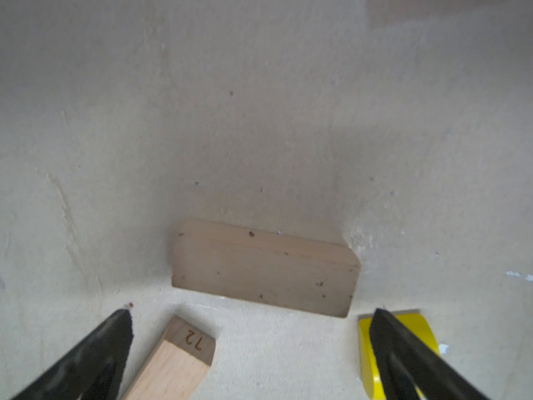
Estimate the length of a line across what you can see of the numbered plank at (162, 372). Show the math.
Actual size ≈ 2.6 cm
Opposite edges: (145, 362), (193, 392)
Size in pixels = √((193 − 145)² + (392 − 362)²) = 57 px
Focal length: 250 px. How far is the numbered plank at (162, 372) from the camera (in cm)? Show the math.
Depth = focal length × actual size ÷ size in pixels = 250 × 2.6 ÷ 57 = 11.4 cm
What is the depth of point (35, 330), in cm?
13.1
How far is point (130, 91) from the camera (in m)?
0.103
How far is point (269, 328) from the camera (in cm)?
12.5
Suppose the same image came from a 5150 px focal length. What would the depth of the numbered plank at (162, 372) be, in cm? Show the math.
Depth = focal length × actual size ÷ size in pixels = 5150 × 2.6 ÷ 57 = 234.9 cm
